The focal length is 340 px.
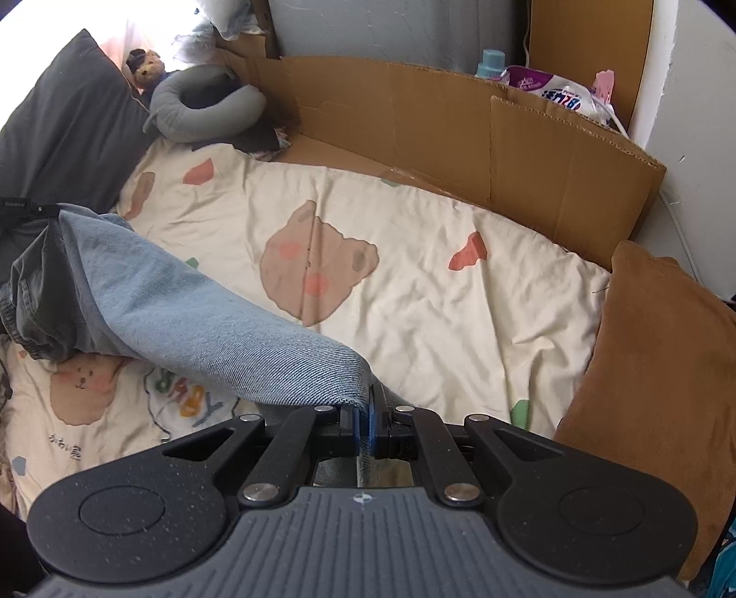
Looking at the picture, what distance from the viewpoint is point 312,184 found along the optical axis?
572 mm

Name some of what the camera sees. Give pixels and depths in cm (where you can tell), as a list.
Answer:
- bear-print sheet (414, 295): 42.6 cm
- dark pillow (68, 120)

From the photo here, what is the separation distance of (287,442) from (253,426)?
12 millimetres

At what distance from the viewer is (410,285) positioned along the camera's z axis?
433 mm

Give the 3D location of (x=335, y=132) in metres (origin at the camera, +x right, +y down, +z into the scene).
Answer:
(-0.060, -0.387, 0.657)

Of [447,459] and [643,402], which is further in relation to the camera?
[643,402]

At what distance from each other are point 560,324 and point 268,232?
442mm

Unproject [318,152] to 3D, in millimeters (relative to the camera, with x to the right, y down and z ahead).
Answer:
(-97, -350, 681)

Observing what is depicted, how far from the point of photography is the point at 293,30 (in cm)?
52.1

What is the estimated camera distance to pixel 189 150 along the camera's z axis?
2.030 feet

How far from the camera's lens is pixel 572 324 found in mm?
359

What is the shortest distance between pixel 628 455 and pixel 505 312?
0.752ft

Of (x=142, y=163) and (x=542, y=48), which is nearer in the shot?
(x=542, y=48)

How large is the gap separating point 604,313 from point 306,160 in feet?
2.045

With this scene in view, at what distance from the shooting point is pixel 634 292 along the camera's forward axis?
0.257m

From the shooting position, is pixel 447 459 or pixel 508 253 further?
pixel 508 253

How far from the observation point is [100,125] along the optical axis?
1.709 ft

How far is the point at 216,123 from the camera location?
605 millimetres
